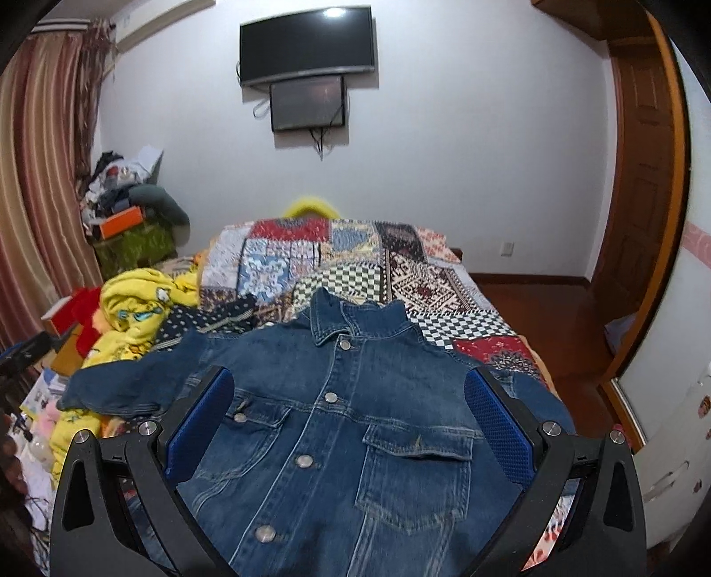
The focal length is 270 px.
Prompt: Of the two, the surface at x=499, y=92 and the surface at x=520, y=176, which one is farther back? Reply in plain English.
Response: The surface at x=520, y=176 is the farther one.

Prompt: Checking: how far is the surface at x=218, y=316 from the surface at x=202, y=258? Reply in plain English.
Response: About 21.0cm.

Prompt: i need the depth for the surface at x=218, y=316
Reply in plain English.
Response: Estimated at 56.9cm.

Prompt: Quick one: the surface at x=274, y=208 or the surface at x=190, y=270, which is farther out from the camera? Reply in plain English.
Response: I'd go with the surface at x=274, y=208.

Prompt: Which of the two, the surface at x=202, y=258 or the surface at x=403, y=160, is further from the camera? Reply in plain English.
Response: The surface at x=403, y=160 is the farther one.

